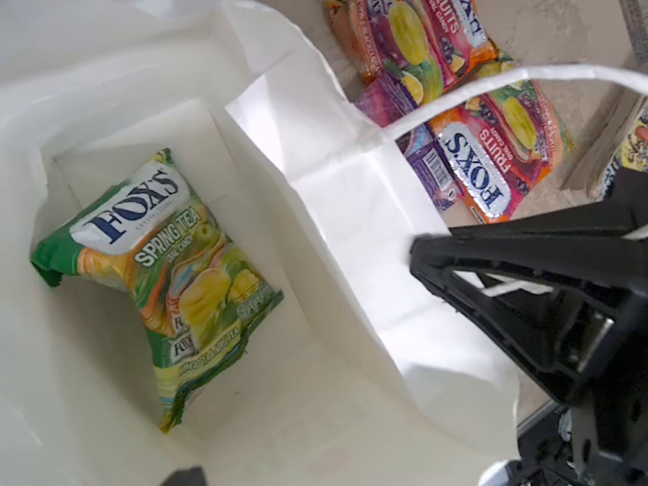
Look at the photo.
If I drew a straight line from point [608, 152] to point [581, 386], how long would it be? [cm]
41.5
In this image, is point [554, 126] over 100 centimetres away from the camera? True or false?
False.
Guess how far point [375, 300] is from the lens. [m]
0.203
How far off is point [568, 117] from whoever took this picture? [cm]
52.8
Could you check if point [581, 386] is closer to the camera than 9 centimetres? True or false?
False.
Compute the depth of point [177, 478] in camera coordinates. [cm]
9.5
